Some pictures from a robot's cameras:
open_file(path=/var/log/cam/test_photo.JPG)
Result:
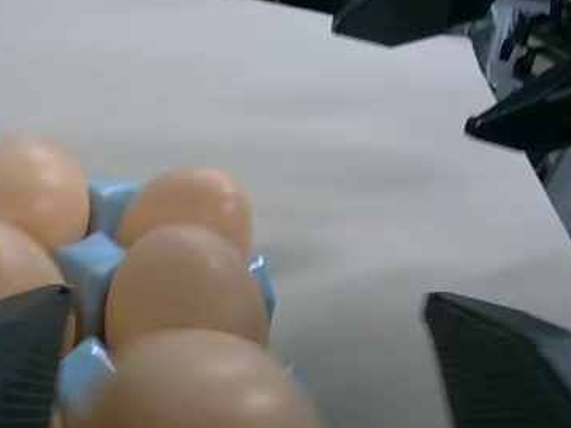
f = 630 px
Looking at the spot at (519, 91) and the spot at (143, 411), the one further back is the spot at (519, 91).
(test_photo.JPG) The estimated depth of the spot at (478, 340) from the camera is 9.0cm.
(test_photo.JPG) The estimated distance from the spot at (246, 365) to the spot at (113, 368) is 2.3cm.
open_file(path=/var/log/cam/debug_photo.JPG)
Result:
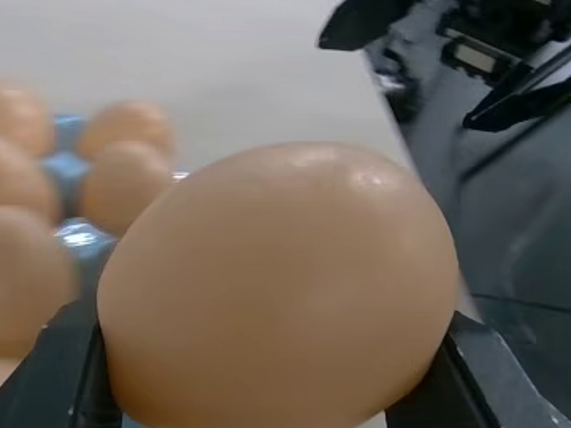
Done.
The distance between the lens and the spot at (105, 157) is 23.2cm.
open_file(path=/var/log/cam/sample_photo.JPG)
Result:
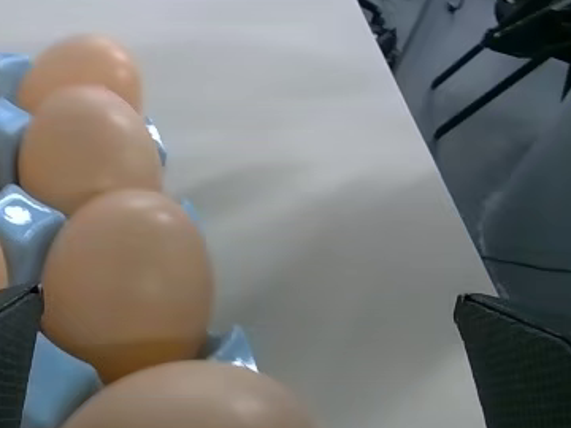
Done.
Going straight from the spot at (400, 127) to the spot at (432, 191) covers 5.6cm.
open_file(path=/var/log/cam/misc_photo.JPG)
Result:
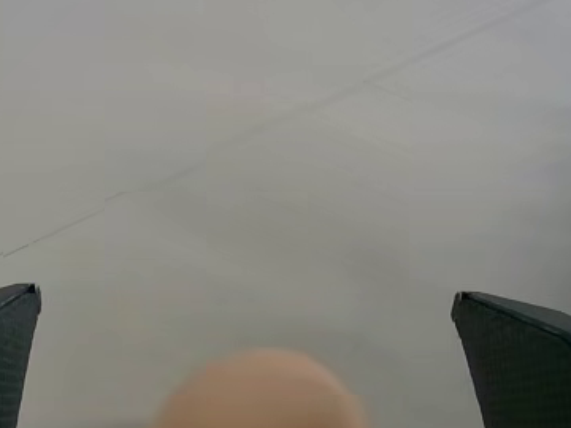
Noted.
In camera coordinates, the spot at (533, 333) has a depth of 8.3cm.
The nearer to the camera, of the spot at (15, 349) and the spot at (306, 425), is the spot at (15, 349).
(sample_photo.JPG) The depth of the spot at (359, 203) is 27.8cm.
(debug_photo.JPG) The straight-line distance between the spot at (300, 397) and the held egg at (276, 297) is 1.2cm.
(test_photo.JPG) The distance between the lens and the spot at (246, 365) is 10.4cm.
